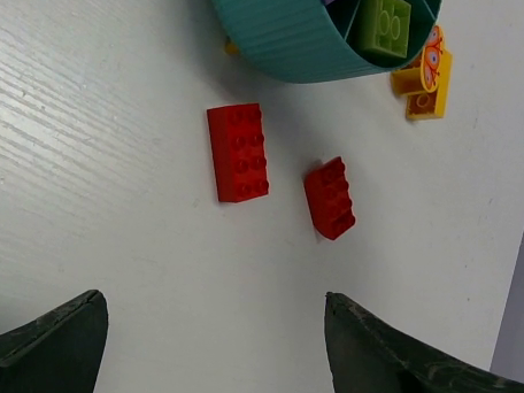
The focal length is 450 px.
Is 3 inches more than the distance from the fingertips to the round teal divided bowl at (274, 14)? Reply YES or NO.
NO

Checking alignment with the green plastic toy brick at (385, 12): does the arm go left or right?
Right

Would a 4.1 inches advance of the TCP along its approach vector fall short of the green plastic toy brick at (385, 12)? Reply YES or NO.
YES

